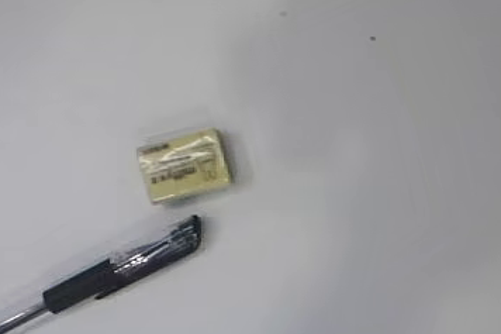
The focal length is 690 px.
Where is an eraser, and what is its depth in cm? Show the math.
Position in the image: (186, 167)
Edges: (144, 177), (227, 155)
Span in pixels = √((227 − 144)² + (177 − 155)²) = 86 px
Physical span ≈ 3.3 cm
Distance = focal length × physical span / span in pixels = 690 × 3.3 / 86 = 26.5 cm
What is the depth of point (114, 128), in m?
0.28
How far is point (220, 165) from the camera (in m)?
0.26
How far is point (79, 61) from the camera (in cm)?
27.6
